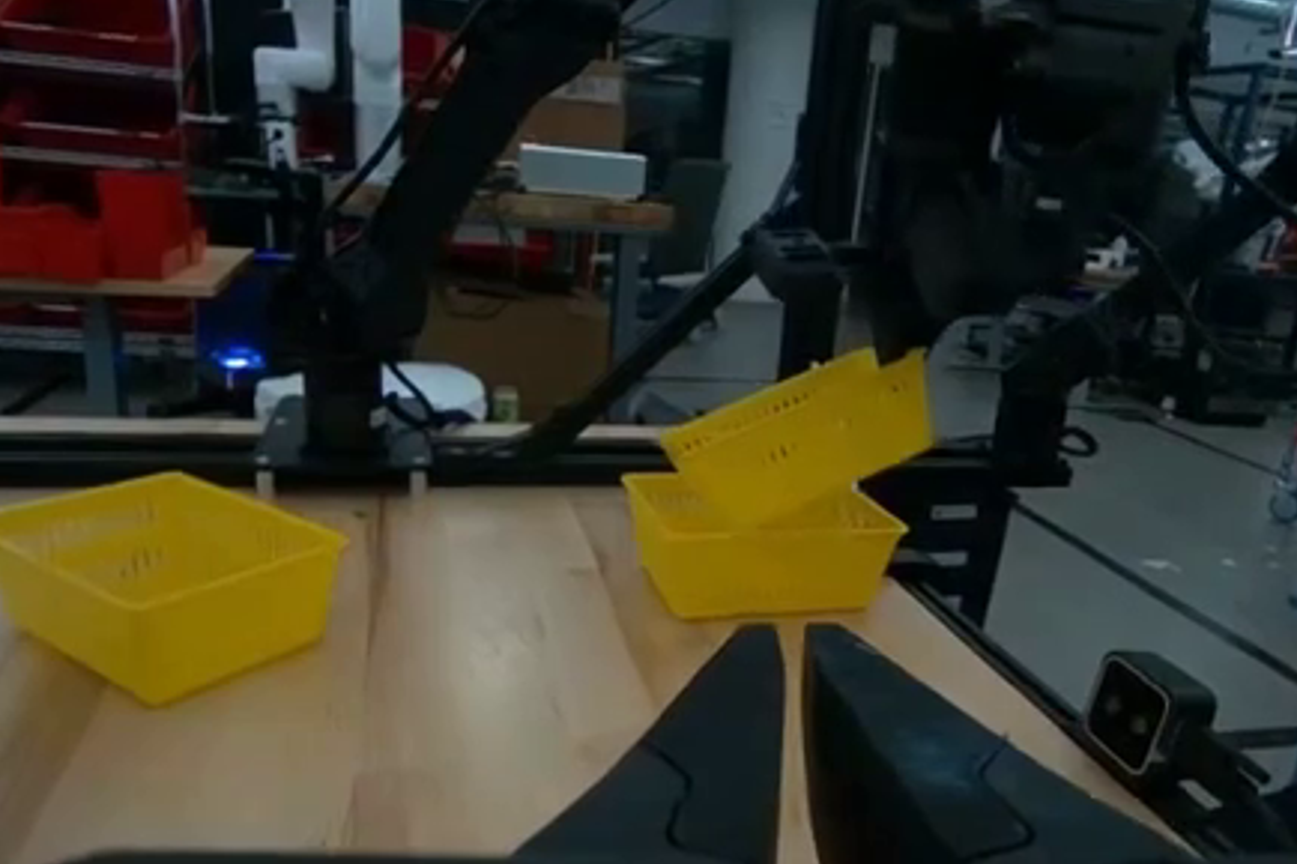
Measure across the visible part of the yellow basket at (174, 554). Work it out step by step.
True span ≈ 16.7 cm
Edge pixels: (13, 621), (338, 551)
Apparent span = √((338 - 13)² + (621 - 551)²) = 332 px
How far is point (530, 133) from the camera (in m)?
2.52
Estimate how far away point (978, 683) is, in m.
0.53
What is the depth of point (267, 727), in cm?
42.6
